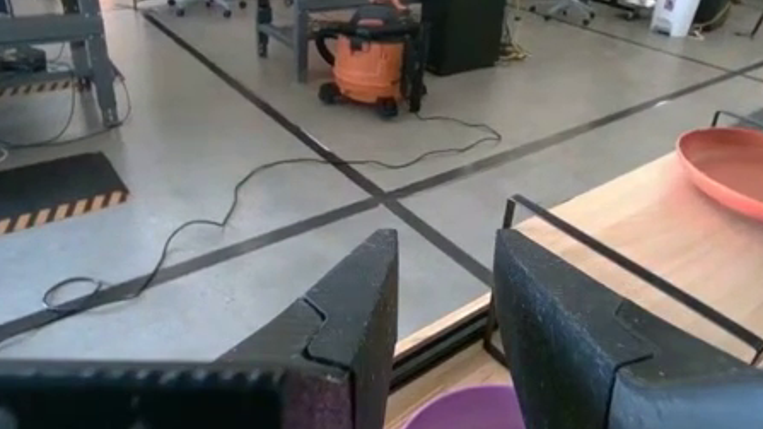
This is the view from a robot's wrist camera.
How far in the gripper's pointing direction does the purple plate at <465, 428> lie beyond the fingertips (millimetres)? 256 mm
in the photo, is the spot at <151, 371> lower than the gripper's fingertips Yes
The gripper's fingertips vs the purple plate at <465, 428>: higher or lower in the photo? Higher
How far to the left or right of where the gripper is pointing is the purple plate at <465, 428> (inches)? Right by 1.6 in
